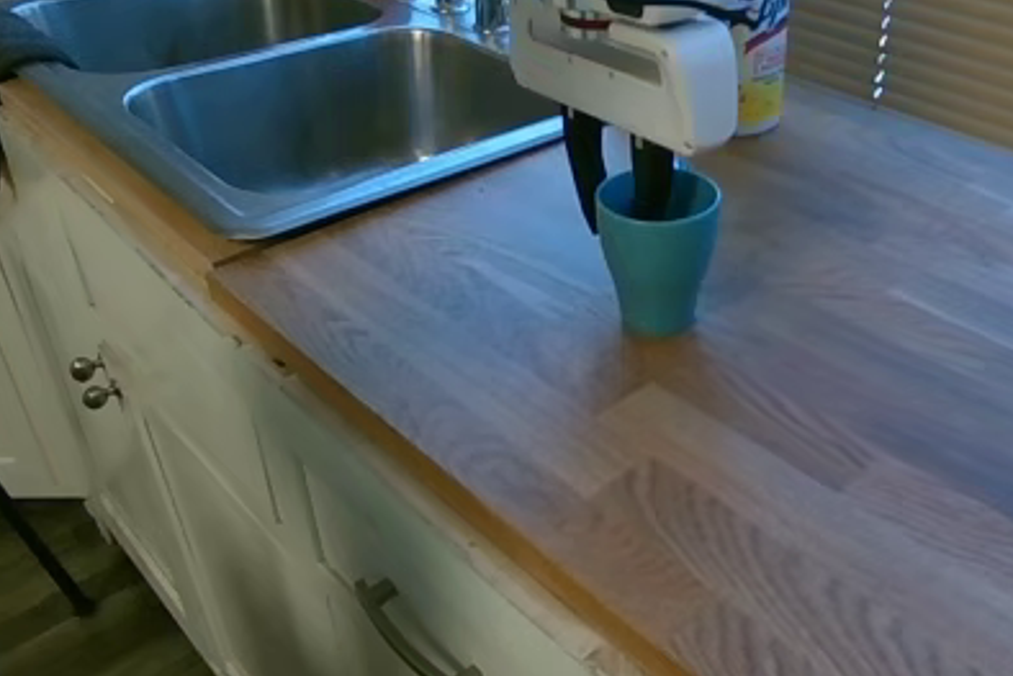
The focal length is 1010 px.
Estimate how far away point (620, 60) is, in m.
0.62
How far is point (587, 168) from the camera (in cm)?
70.3
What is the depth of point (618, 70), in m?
0.62
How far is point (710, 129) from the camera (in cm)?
58.6
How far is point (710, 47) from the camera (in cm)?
57.2
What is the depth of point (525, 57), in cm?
70.0
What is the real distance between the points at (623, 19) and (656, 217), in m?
0.14
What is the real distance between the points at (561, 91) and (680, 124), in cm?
12.3
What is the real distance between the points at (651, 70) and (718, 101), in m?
0.05
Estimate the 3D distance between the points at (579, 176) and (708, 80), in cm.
16.6
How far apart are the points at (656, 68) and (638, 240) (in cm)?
13.2
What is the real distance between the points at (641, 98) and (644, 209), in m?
0.08
